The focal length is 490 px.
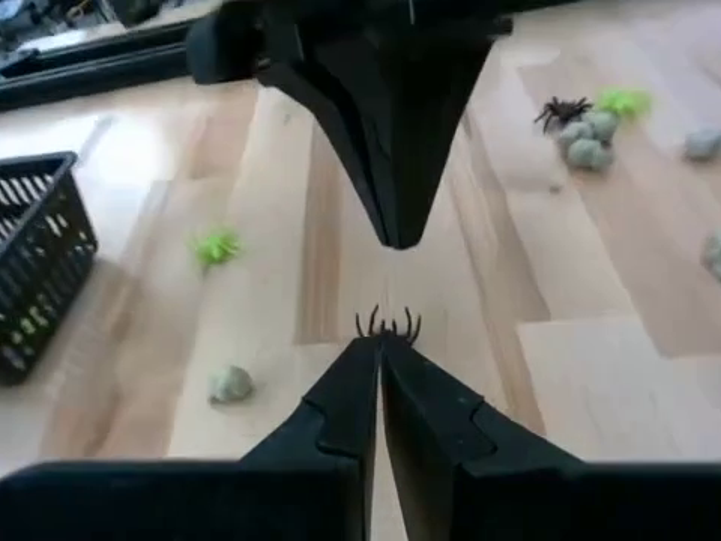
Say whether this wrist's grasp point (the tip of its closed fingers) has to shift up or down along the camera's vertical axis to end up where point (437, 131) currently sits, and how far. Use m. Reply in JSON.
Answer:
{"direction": "up", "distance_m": 0.067}

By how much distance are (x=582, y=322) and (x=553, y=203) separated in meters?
0.067

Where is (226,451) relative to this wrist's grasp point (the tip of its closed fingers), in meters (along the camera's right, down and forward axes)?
(-0.052, 0.044, 0.059)

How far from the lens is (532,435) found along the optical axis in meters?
0.066

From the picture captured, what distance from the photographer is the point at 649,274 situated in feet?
0.634

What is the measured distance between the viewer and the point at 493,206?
233 mm

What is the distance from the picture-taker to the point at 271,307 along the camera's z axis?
8.33 inches

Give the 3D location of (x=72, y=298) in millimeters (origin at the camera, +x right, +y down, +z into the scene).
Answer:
(-143, 14, 233)

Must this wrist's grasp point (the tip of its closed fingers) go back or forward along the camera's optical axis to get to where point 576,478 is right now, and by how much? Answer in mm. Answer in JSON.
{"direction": "back", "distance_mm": 73}

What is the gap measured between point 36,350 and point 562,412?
217mm

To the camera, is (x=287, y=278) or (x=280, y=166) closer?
(x=287, y=278)

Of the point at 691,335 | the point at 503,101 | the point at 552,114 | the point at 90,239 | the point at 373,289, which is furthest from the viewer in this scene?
the point at 503,101

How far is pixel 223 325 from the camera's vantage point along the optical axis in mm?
209

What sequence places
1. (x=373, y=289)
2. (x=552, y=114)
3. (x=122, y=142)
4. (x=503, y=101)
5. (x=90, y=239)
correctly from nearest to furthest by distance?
1. (x=373, y=289)
2. (x=90, y=239)
3. (x=552, y=114)
4. (x=503, y=101)
5. (x=122, y=142)

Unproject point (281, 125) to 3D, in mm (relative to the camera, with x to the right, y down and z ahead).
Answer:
(-52, -94, 314)

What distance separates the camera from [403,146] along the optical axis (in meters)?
0.160

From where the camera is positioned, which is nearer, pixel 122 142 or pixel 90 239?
pixel 90 239

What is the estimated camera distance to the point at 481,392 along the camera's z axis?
170mm

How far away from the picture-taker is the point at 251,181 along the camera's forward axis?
278 millimetres

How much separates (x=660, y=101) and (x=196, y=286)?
26.0 cm

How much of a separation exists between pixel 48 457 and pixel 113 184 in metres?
0.181

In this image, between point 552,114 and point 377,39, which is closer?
point 377,39

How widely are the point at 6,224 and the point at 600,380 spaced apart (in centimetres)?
29.2

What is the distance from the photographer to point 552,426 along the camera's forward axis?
0.523 ft

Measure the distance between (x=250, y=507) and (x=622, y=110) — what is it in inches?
11.45

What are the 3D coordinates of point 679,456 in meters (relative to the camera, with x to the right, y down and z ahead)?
(0.094, 0.055, 0.148)

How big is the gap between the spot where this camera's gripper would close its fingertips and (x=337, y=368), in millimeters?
24
